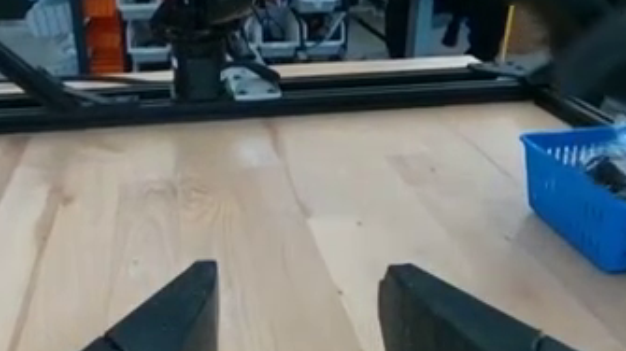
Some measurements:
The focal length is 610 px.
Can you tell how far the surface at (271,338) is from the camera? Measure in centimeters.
about 33.8 cm

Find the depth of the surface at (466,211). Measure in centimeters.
about 47.3 cm

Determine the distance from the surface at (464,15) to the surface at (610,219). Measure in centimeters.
about 205.8 cm

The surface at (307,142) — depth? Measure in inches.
about 22.4 in

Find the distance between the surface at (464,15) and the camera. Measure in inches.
about 91.3 in

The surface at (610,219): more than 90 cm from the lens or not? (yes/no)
no

